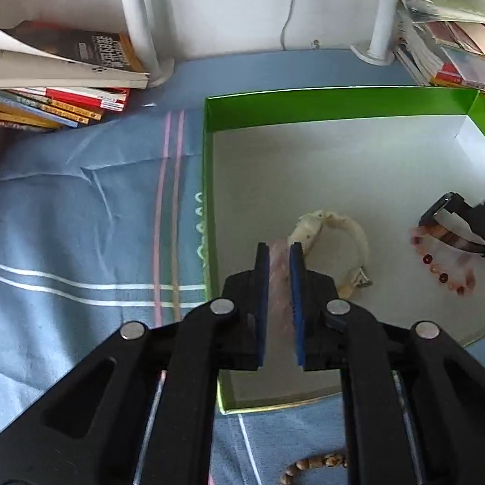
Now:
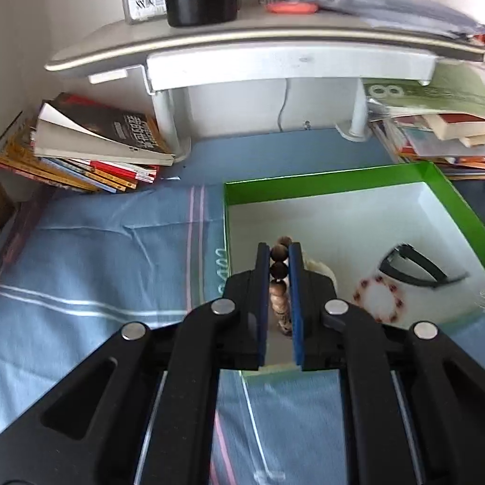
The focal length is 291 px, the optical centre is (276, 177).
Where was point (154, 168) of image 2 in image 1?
[122, 92]
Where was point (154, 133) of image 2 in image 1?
[127, 52]
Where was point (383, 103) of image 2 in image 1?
[429, 1]
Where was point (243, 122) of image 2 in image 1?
[238, 38]
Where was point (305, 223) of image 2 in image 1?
[314, 158]
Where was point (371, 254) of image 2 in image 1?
[407, 204]
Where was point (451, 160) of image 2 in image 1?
out of view
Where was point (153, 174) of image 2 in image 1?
[122, 100]
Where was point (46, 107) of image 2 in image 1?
out of view
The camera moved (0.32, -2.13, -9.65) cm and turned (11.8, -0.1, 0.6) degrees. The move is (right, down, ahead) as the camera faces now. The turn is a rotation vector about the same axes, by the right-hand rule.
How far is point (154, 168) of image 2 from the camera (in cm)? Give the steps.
Match in image 1: (122, 92)
Lens distortion: too large to triangulate
Depth by eye ≈ 40.0 cm
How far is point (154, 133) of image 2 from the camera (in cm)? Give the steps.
Match in image 1: (127, 52)
Lens distortion: too large to triangulate
Depth by eye ≈ 45.1 cm
